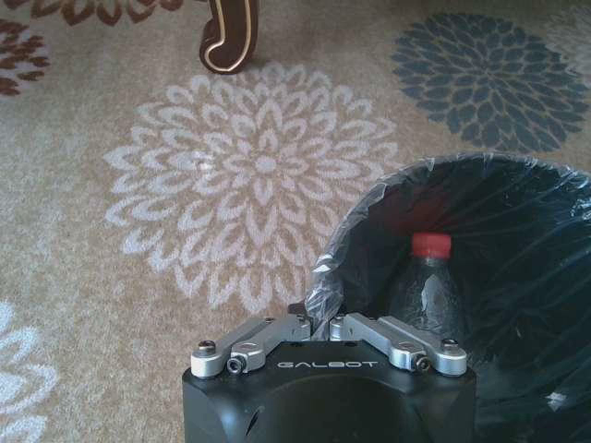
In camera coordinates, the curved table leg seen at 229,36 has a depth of 0.562 metres.
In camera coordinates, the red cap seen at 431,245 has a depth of 0.241 metres.
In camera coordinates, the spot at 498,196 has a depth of 0.227 metres.
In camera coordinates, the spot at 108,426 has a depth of 0.378 metres.
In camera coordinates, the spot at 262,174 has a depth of 0.538 metres.
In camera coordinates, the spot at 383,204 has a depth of 0.207 metres.
